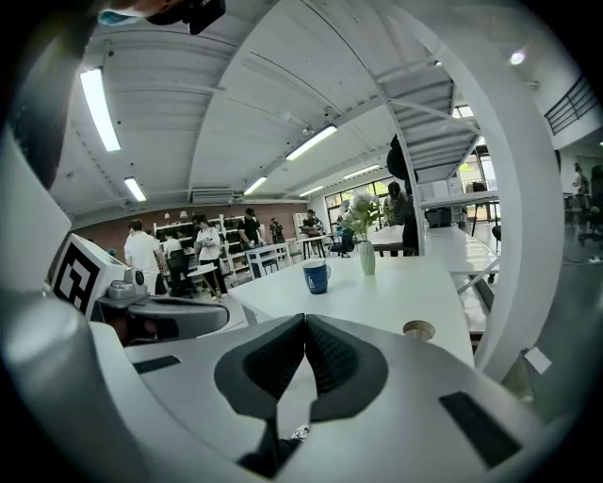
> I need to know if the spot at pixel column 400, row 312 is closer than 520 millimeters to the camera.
Yes
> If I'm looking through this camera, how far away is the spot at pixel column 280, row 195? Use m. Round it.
The depth is 5.47 meters.
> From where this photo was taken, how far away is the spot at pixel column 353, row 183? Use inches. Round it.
The camera is 197 inches from the spot at pixel column 353, row 183.
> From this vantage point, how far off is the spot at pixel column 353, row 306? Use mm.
Maybe 353 millimeters.
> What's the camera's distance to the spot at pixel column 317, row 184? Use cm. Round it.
It's 525 centimeters away.
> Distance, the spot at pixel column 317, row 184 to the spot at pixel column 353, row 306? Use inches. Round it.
Straight line: 215 inches.
